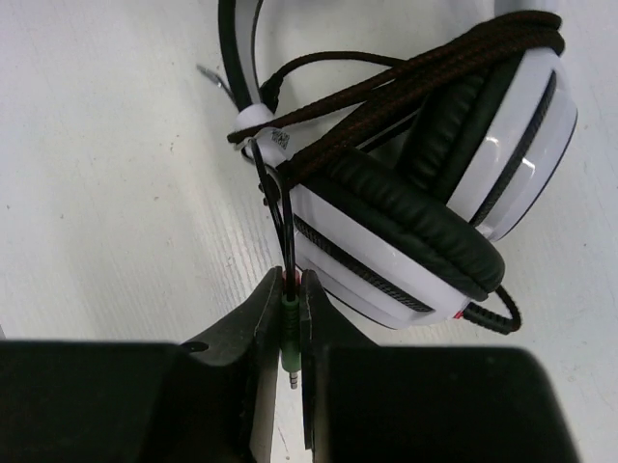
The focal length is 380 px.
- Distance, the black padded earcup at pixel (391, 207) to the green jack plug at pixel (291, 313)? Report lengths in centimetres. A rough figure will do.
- It's about 5 centimetres.
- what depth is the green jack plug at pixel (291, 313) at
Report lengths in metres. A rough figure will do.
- Approximately 0.12 metres.
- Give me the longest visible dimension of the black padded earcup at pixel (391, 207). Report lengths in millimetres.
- I make the black padded earcup at pixel (391, 207) about 74 millimetres.
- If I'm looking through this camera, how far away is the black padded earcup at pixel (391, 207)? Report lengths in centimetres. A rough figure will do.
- Close to 13 centimetres.
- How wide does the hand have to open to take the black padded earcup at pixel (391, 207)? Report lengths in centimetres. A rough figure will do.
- Somewhere near 2 centimetres.
